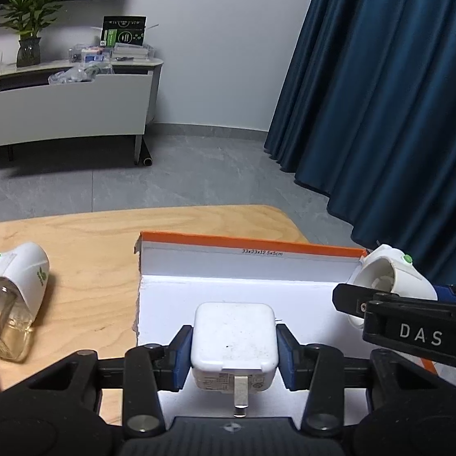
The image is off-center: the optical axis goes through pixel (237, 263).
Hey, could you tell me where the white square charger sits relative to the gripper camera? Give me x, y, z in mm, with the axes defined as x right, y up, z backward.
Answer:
(-1, -33, -127)
